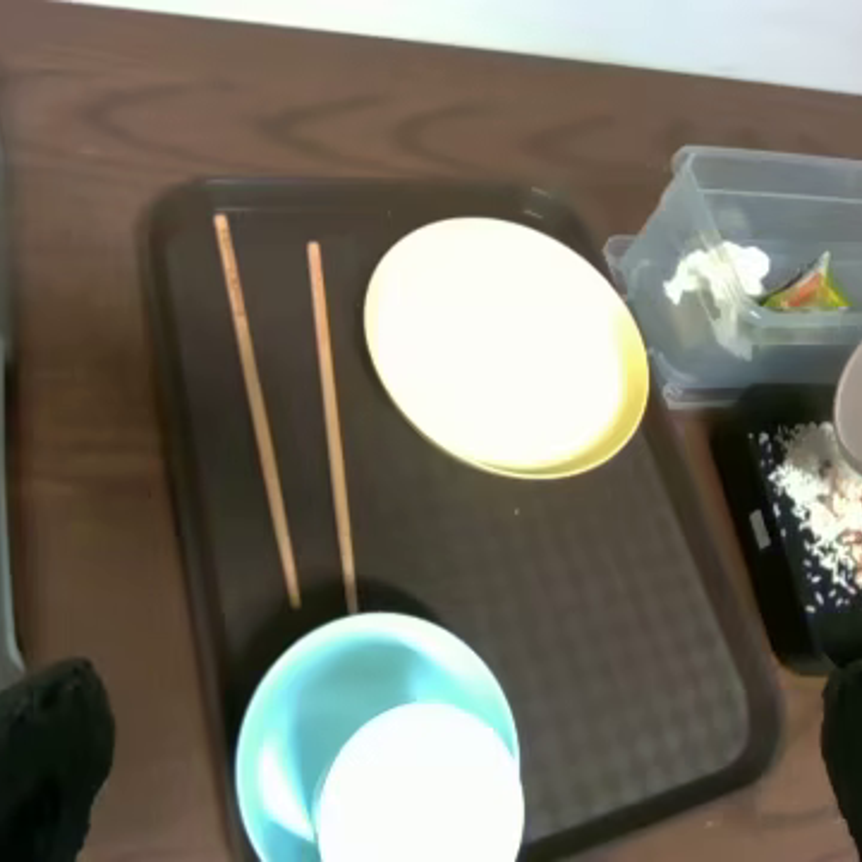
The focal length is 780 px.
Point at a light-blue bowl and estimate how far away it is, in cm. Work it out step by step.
Position in the image: (377, 662)
Edges: (235, 785), (482, 663)
Size in pixels = sqrt((482 - 235)**2 + (785 - 663)**2) = 275 px
Physical size ~ 11.5 cm
Distance from the camera = focal length * physical size / size in pixels = 780 * 11.5 / 275 = 32.6 cm
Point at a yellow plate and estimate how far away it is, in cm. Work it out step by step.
Position in the image: (499, 326)
Edges: (399, 242), (612, 455)
Size in pixels = sqrt((612 - 399)**2 + (455 - 242)**2) = 301 px
Physical size ~ 18.6 cm
Distance from the camera = focal length * physical size / size in pixels = 780 * 18.6 / 301 = 48.2 cm
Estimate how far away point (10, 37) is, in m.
0.487
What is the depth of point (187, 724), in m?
0.348
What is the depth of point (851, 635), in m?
0.489
